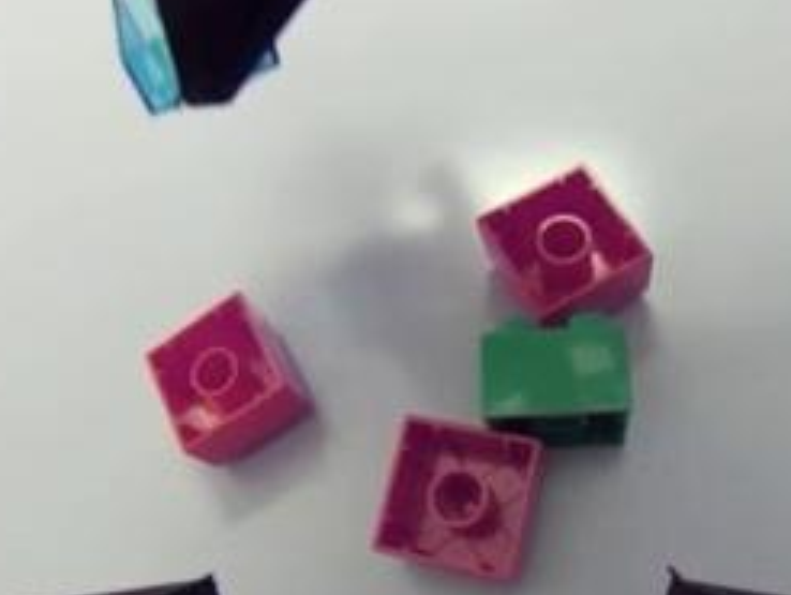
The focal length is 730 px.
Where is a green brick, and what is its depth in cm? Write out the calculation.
Location: (561, 371)
Edges: (480, 381), (628, 381)
Span in the image = 628 − 480 = 148 px
True span ≈ 3.1 cm
Depth = focal length × true span / span in the image = 730 × 3.1 / 148 = 15.3 cm
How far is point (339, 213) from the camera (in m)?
0.210
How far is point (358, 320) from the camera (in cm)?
19.9
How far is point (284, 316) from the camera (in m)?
0.204
